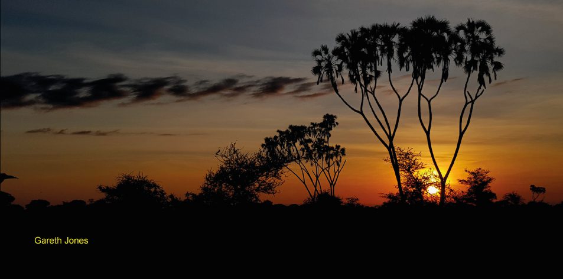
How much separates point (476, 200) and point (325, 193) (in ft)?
56.4

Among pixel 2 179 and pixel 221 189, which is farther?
pixel 221 189

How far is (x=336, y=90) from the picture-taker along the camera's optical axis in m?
46.0

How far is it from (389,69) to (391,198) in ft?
40.6

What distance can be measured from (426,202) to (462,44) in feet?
46.3

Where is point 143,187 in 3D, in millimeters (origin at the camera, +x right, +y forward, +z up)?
(-13472, 49188, -4712)

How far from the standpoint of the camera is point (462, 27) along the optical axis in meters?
44.0

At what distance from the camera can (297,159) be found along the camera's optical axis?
61250 mm

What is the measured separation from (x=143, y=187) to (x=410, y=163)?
25.5 m

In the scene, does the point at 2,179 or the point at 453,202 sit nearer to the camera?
the point at 2,179

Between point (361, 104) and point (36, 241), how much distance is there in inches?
1169

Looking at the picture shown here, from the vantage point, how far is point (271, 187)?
5119 cm

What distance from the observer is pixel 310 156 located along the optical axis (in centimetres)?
7719

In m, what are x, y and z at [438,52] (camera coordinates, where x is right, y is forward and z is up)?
(13.51, 43.38, 7.47)

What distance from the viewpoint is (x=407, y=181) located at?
147 ft

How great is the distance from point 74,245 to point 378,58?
29124 mm

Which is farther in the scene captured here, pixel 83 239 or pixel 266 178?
pixel 266 178

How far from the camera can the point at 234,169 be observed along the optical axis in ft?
165

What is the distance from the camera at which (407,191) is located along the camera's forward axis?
4431 cm

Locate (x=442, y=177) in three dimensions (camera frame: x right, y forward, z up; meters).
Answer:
(13.44, 42.03, -3.19)

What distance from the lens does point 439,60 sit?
143 feet
